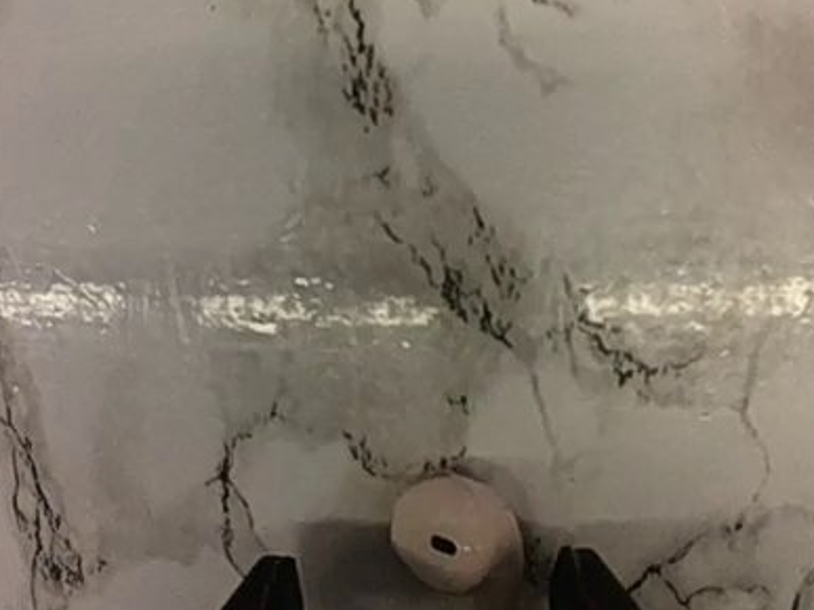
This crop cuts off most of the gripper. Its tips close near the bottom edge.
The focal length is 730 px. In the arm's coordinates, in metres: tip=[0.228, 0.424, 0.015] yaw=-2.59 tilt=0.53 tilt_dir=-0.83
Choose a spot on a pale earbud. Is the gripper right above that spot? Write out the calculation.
Pale earbud: pixel (455, 533)
Spot straight below the gripper: (430, 590)
Gap right in the picture ≈ 0.004 m
Gap up in the picture ≈ 0.010 m
Picture right, in the arm's axes = (cos(yaw), sin(yaw)) = (cos(-2.59), sin(-2.59)) = (-0.852, -0.524)
Picture up, in the arm's axes = (-sin(yaw), cos(yaw)) = (0.524, -0.852)
Move = gap right × picture right + gap up × picture up = 0.004 × (-0.852, -0.524) + 0.010 × (0.524, -0.852) = (0.002, -0.011) m
Target = tip + move = (0.228, 0.424) + (0.002, -0.011) = (0.230, 0.413) m
Length of the move = √(0.002² + (-0.011)²) = 0.011 m
Lined up (within 0.02 m)? 0.011 < 0.02, so yes
